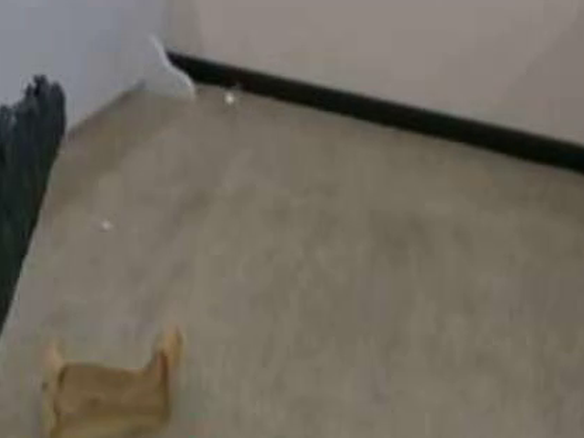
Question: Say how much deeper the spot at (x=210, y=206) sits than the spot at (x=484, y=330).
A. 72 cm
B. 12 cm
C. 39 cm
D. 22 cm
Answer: D. 22 cm

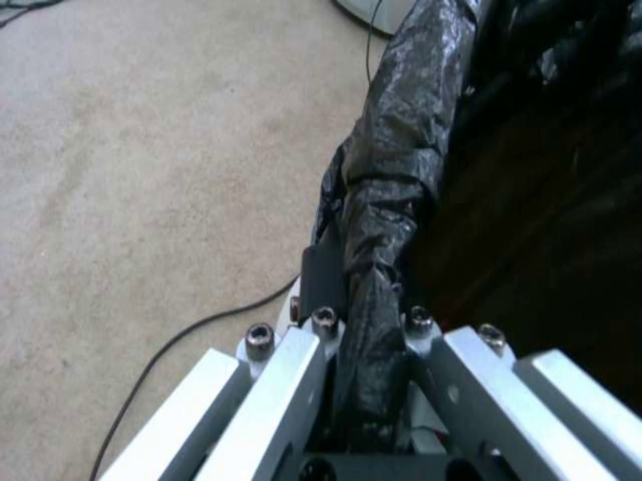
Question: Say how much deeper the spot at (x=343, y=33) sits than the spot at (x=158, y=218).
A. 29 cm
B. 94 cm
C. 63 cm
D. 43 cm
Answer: D. 43 cm

